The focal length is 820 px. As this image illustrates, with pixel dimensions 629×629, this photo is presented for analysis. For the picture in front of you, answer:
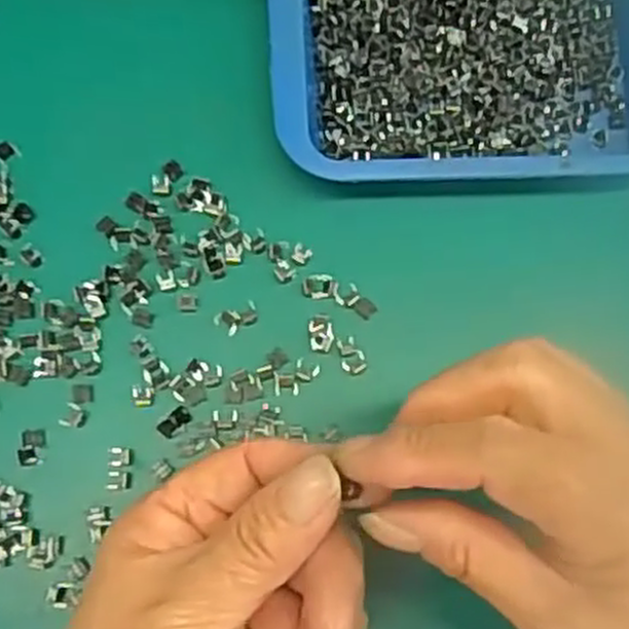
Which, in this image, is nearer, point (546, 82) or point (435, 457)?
point (435, 457)

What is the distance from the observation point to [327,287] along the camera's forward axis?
318 mm

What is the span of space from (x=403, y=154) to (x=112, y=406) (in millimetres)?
145

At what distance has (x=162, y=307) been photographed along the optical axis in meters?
0.318

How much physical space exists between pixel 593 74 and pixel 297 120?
0.124 m

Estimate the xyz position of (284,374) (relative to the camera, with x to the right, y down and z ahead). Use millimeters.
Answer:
(-10, 23, 309)

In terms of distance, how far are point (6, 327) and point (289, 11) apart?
15.5 centimetres

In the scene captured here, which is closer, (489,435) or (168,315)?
(489,435)

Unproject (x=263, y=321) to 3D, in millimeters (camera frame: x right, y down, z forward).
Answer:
(-18, 4, 316)

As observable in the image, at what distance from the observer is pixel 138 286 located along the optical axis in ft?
1.046

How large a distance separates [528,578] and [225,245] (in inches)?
6.84

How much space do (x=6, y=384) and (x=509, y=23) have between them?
237 mm

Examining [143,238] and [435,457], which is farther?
[143,238]

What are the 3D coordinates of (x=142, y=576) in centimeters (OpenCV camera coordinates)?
(-4.5, 7.0, 22.0)

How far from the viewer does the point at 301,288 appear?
320mm

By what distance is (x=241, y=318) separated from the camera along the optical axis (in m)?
0.315

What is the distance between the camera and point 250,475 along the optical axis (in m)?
0.236

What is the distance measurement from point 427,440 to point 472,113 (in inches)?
6.71

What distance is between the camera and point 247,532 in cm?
21.6

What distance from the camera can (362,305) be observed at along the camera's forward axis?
316 millimetres

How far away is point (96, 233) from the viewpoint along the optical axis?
1.059 feet
